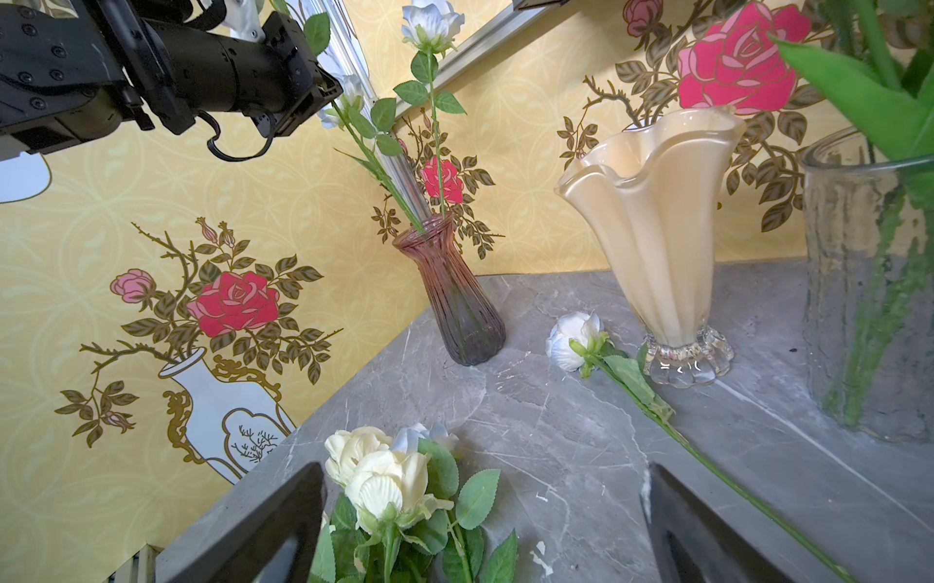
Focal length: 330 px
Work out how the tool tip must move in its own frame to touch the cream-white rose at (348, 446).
left: 13.6 centimeters, then down: 19.9 centimeters, then forward: 17.6 centimeters

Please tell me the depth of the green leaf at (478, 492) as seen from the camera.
about 30.2 centimeters

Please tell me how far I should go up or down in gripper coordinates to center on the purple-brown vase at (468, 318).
down: 16.7 centimeters

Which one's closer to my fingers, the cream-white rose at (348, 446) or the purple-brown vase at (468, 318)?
the cream-white rose

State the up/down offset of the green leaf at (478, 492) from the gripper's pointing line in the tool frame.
down: 20.0 centimeters

